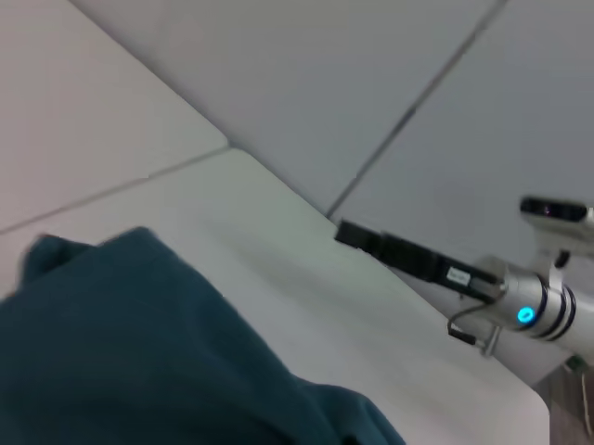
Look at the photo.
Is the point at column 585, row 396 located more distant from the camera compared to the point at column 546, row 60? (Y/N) Y
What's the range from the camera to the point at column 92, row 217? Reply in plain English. Roughly 554 millimetres from the viewpoint.
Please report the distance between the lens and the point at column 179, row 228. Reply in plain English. 613 millimetres, roughly.
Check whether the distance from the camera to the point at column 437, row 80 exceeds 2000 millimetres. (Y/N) N
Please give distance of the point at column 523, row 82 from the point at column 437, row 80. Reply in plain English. Estimated: 96 millimetres.
